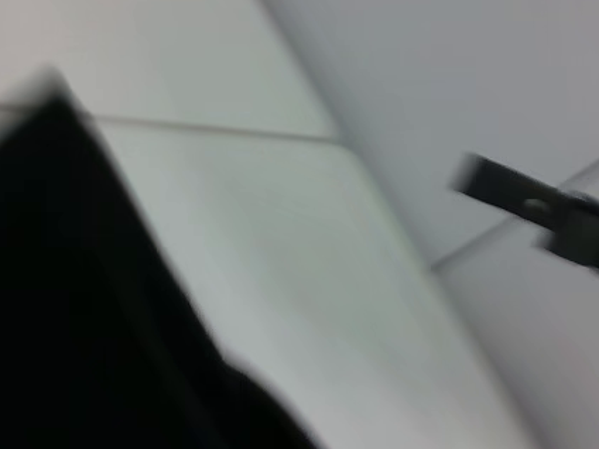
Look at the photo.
### Given the surface at (579, 154) and the surface at (178, 321), return the one farther from the camera.
surface at (579, 154)

### How far is the surface at (108, 254) from me, looking through this camera? Report lengths in cm. Digits only.
44.9

### Tell which is farther away: the surface at (76, 247) or the surface at (273, 379).
surface at (273, 379)

### Is the surface at (232, 343) in excess of 60 centimetres from the lens?
no

### The surface at (565, 301) is less than 130 centimetres from camera, true?
yes

### what's the real distance the surface at (565, 301) to the surface at (232, 343)
Report lengths in cm. Digits only.
38.9

